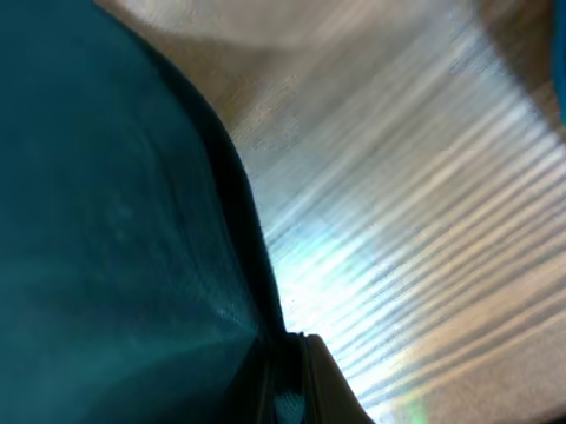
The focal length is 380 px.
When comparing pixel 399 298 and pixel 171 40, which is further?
pixel 399 298

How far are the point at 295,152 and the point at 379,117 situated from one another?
0.034 meters

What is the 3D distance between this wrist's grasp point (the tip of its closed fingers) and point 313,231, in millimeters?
80

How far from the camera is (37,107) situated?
14.6 cm

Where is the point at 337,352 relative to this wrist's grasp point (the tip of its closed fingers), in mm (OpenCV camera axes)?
(28, 45, 119)

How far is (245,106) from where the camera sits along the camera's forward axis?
142 millimetres

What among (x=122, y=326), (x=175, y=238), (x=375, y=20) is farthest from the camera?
(x=122, y=326)

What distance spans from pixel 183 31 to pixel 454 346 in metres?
0.201

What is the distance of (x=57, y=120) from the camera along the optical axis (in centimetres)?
14.8

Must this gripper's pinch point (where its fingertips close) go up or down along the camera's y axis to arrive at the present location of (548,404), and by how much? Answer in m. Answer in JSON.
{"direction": "down", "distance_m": 0.084}

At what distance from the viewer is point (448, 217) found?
0.161m

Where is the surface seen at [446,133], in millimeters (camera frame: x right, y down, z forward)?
(62, -30, 142)

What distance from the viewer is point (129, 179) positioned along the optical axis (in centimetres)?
15.9

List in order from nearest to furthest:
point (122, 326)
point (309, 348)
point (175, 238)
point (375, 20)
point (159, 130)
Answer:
point (309, 348), point (375, 20), point (159, 130), point (175, 238), point (122, 326)

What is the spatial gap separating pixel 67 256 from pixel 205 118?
3.88 inches

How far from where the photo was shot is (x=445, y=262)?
174 mm

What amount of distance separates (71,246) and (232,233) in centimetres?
7.8

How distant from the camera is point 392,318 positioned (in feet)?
0.645

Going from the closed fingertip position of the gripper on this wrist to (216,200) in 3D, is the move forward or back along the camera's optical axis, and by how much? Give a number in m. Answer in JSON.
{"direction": "forward", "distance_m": 0.066}

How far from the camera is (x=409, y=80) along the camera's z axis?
13.3 cm

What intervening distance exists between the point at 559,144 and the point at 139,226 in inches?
6.83

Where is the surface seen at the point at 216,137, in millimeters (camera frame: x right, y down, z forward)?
(-26, -29, 148)

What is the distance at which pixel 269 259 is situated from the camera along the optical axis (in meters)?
0.179

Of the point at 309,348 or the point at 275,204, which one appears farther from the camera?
the point at 275,204

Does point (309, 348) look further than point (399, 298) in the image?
No

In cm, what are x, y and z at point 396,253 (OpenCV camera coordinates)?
(5.2, 1.9, 17.4)

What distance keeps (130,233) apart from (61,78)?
6.8cm
